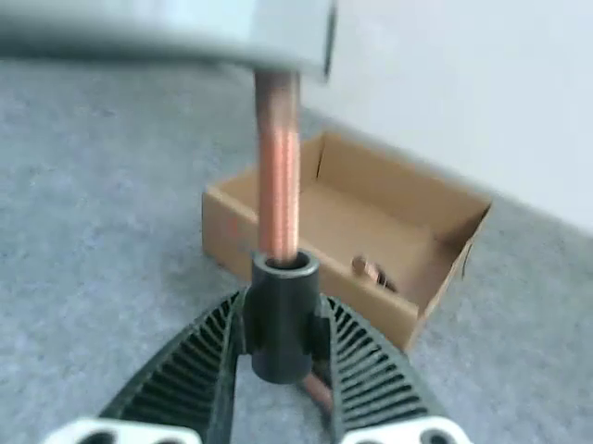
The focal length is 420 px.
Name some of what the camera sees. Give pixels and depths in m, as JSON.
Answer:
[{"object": "sleeve", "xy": [280, 327], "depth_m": 0.111}]

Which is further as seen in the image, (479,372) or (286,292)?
(479,372)

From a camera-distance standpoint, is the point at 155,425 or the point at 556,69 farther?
the point at 556,69

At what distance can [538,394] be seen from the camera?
0.795 feet

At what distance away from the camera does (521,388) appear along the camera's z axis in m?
0.243

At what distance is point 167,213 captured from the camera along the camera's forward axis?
32.4cm

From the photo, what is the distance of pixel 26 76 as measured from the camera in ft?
1.621

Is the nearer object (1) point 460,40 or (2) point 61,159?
(2) point 61,159

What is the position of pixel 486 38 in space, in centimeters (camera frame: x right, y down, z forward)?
(16.6, -17.0, 38.7)

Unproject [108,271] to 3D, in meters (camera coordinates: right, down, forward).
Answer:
(-0.127, 0.031, 0.267)

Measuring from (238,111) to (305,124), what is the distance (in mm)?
82

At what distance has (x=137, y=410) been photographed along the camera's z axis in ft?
0.255

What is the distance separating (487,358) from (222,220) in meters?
0.185

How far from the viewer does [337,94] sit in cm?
50.5

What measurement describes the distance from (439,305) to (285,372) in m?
0.198

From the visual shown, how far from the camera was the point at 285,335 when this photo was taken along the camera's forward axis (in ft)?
0.366

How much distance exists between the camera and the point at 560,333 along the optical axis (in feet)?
0.934

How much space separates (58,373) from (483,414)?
0.221 m
